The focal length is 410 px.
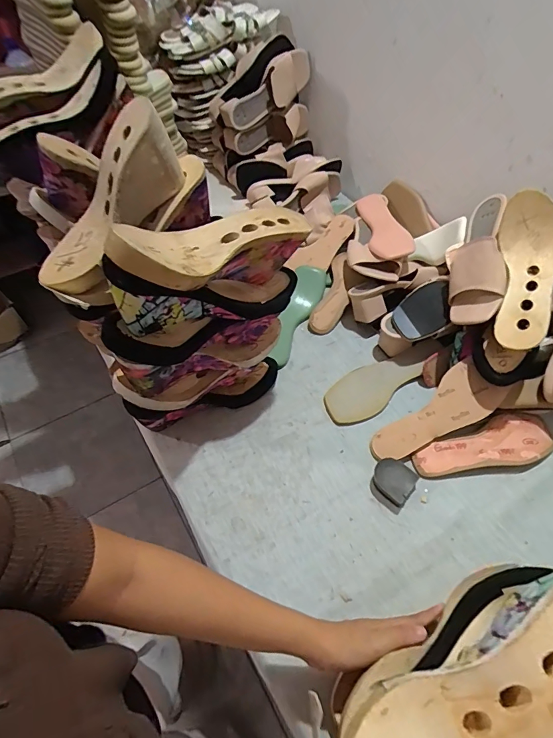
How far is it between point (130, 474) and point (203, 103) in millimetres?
1095

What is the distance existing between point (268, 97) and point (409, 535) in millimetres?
918

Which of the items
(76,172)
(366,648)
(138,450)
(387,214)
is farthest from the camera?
(138,450)

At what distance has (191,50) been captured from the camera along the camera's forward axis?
87.1 cm

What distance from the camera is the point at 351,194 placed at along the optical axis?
0.97 metres

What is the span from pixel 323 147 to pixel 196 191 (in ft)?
2.75

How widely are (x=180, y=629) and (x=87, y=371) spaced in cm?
130.8

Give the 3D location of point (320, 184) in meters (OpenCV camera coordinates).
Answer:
(0.099, -0.413, 0.913)

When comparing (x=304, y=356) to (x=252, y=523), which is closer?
(x=252, y=523)

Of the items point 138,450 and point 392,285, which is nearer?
point 392,285

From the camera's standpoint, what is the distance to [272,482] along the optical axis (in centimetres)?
59.9

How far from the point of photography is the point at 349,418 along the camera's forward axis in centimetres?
66.2

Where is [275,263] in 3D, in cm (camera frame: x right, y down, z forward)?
(-0.1, -12.6, 48.7)

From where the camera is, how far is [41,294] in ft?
4.89

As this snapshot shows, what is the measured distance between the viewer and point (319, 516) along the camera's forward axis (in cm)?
57.4

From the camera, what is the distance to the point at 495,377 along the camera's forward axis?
0.58 metres

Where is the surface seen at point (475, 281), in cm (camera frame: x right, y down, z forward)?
(29.4, -13.0, 60.3)

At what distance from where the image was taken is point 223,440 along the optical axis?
63.4cm

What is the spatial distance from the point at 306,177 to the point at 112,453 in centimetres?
105.4

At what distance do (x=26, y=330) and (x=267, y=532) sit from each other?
1.41m

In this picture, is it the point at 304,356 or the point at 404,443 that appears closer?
the point at 404,443

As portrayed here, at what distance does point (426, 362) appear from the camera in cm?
68.6

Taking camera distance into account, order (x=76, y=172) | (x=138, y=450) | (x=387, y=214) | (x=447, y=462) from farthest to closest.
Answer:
1. (x=138, y=450)
2. (x=387, y=214)
3. (x=447, y=462)
4. (x=76, y=172)
